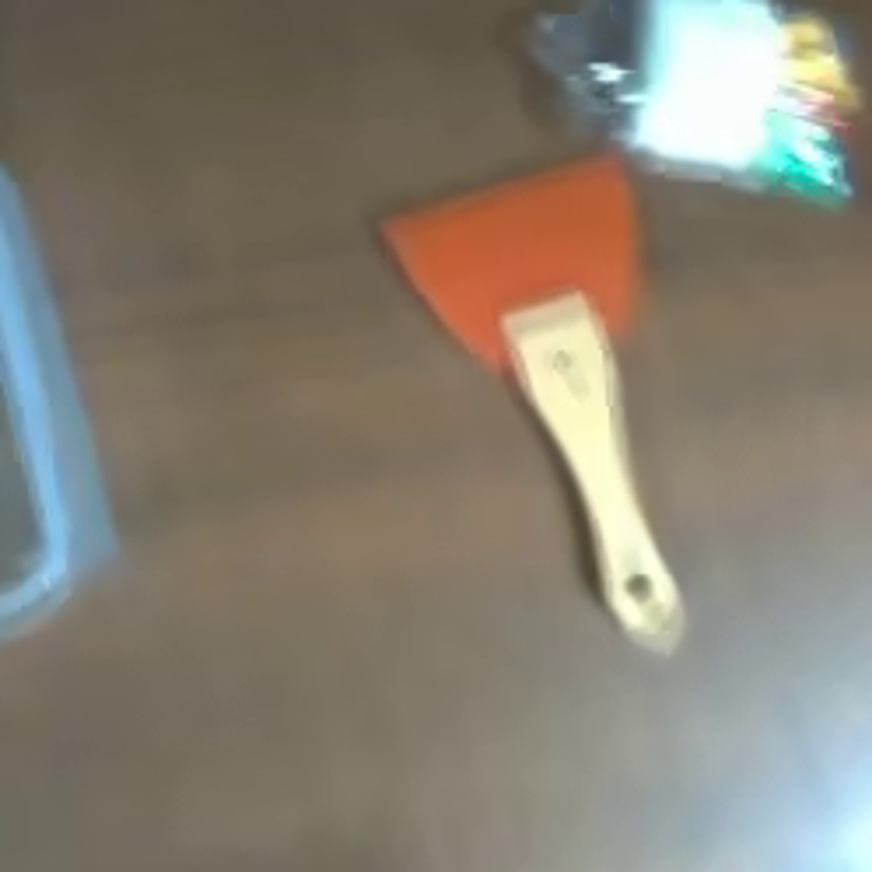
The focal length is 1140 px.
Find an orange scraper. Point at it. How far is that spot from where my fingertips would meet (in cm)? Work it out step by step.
Where the fingertips would meet: at (484, 777), depth ≈ 9.5 cm
Orange scraper: at (516, 257), depth ≈ 44.9 cm
Ahead = object depth - fingertip depth = 44.9 - 9.5 = 35.4 cm
Right of the fingertips ≈ 1.2 cm
Down from the fingertips ≈ -7.5 cm
Total distance = sqrt(ahead^2 + right^2 + down^2) = sqrt(35.4^2 + 1.2^2 + (-7.5)^2) = 36.2 cm
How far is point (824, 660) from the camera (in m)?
0.436
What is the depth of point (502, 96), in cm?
46.7
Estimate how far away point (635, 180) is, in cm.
46.3
